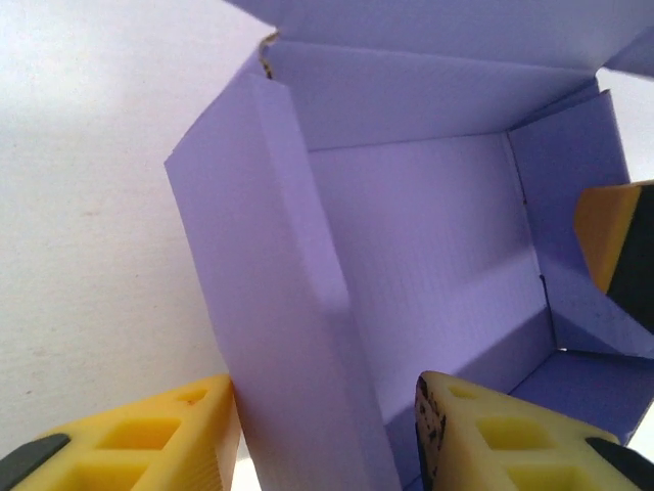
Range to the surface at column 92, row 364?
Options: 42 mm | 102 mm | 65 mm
102 mm
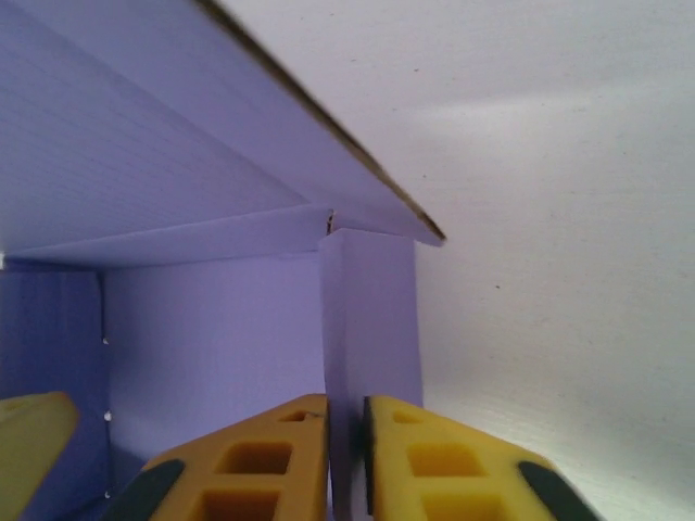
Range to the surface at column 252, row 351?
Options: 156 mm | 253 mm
156 mm
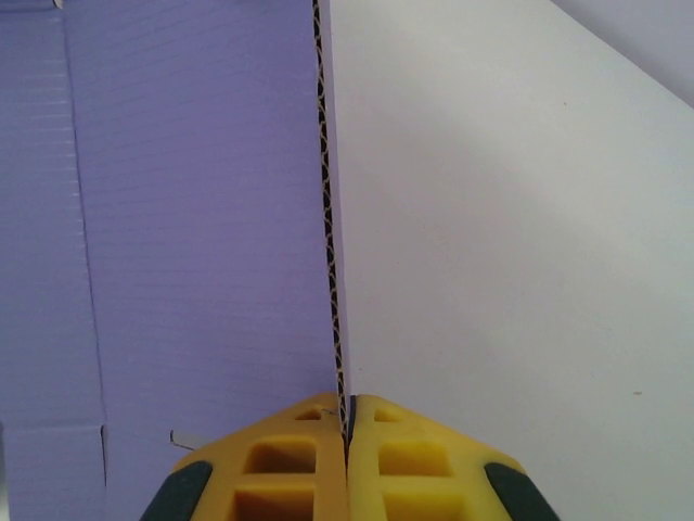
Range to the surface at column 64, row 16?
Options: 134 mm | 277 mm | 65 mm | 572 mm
134 mm
